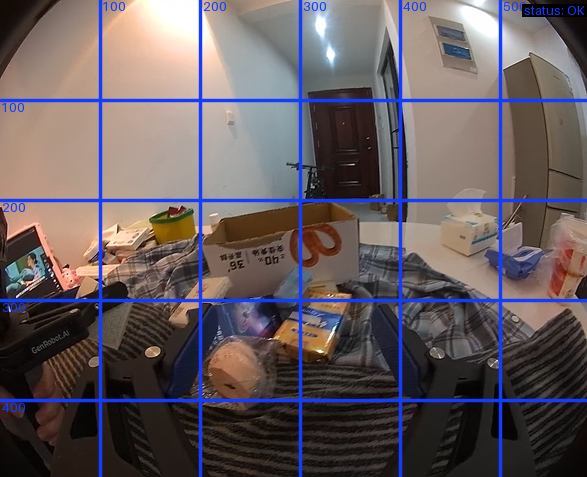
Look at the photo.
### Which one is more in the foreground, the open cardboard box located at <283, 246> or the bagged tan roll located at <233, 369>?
Looking at the open cardboard box located at <283, 246> and the bagged tan roll located at <233, 369>, the camera sits closer to the bagged tan roll.

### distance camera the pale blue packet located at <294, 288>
The camera's distance to the pale blue packet located at <294, 288> comes out to 22.1 centimetres.

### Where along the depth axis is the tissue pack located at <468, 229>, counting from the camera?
The range from the camera to the tissue pack located at <468, 229> is 34.4 centimetres.

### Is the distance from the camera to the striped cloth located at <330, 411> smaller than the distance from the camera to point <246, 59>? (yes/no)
Yes.

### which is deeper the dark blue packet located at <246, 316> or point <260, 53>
Of the two, the dark blue packet located at <246, 316> and point <260, 53>, the farther is point <260, 53>.

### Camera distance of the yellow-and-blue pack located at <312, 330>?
Relative to the camera, the yellow-and-blue pack located at <312, 330> sits at a depth of 19.5 centimetres.

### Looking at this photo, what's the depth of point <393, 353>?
The camera is separated from point <393, 353> by 8.1 centimetres.

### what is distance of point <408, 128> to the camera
From the viewpoint of this photo, point <408, 128> is 139.9 centimetres away.

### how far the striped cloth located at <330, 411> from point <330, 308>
Point <330, 308> lies at a distance from the striped cloth located at <330, 411> of about 11.1 centimetres.

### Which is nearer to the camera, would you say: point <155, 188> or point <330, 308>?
Comparing point <155, 188> with point <330, 308>, the nearer to the camera is point <330, 308>.

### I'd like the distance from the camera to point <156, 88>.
In camera coordinates, point <156, 88> has a depth of 72.0 centimetres.

